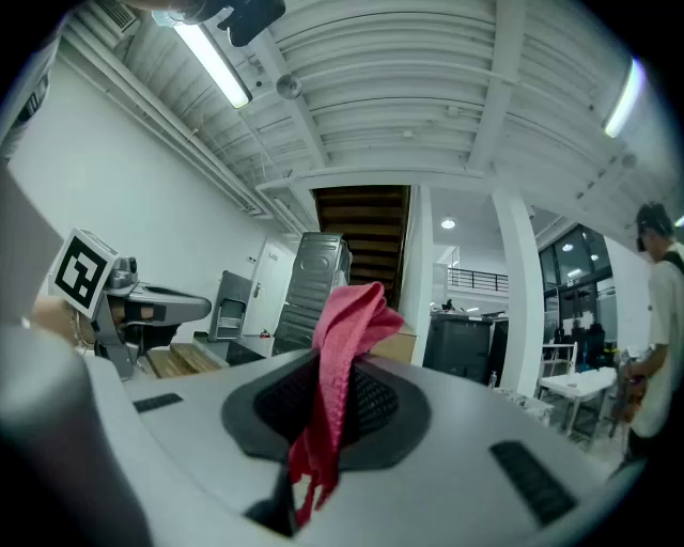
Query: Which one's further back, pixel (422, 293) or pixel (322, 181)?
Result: pixel (322, 181)
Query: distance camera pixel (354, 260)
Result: 9.0 ft
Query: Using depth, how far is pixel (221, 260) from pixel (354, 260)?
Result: 7.1 ft
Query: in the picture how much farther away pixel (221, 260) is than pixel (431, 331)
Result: 3.0 ft
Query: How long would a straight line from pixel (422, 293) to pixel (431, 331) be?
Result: 1.4 ft
